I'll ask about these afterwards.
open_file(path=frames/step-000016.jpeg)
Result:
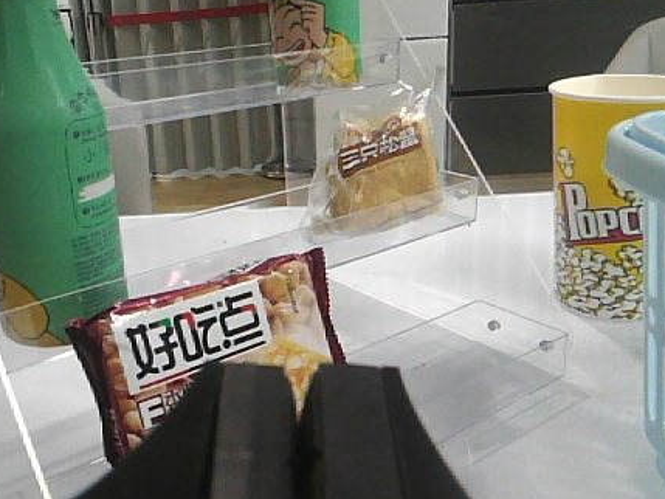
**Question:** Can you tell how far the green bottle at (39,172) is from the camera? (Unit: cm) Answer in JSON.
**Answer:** {"estimate_cm": 34.6}

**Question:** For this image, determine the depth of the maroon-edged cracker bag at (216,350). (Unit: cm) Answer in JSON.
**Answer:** {"estimate_cm": 37.1}

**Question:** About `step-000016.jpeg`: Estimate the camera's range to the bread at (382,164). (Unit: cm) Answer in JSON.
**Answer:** {"estimate_cm": 49.4}

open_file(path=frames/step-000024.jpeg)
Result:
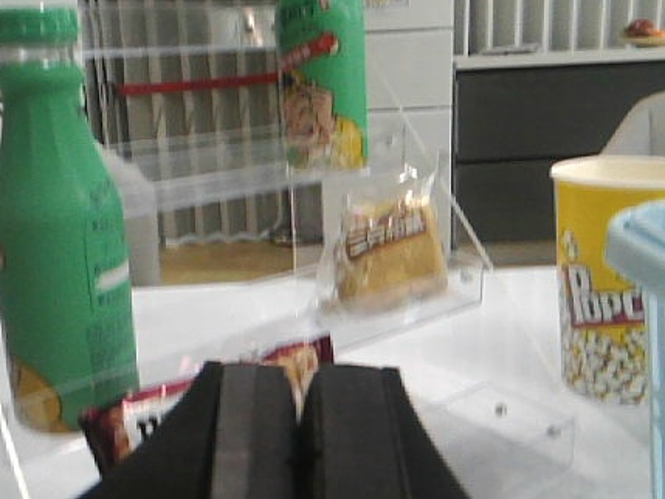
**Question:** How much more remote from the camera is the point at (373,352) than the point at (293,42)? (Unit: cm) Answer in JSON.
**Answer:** {"estimate_cm": 19.5}

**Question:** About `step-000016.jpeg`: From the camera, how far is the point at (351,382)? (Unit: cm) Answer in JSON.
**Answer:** {"estimate_cm": 10.7}

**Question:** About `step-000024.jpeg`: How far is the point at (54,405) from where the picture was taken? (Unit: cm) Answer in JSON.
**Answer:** {"estimate_cm": 36.9}

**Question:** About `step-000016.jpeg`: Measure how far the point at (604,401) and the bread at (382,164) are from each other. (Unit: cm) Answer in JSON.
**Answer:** {"estimate_cm": 20.9}

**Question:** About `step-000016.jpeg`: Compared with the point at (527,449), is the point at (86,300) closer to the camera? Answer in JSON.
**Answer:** {"estimate": true}

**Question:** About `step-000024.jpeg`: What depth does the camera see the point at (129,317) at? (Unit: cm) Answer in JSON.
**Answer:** {"estimate_cm": 39.5}

